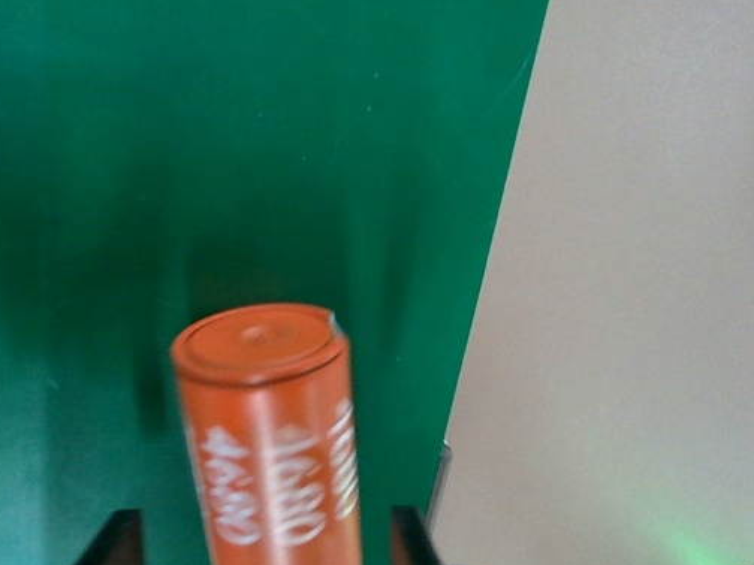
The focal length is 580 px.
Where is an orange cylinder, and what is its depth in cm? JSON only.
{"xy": [262, 371], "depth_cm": 13.4}
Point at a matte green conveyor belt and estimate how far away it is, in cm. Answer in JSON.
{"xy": [205, 132], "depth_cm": 14.7}
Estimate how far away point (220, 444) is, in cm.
14.2
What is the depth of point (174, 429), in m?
0.174
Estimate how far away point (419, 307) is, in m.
0.181
